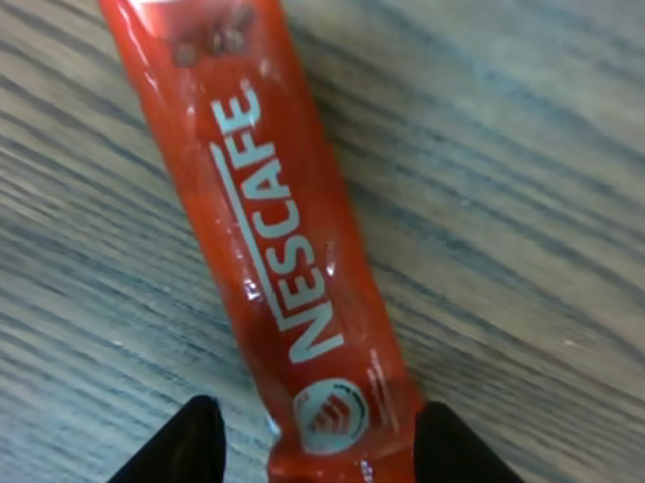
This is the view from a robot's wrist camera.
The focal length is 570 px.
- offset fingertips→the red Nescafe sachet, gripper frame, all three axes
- Left 10 millimeters, up 35 millimeters and forward 13 millimeters
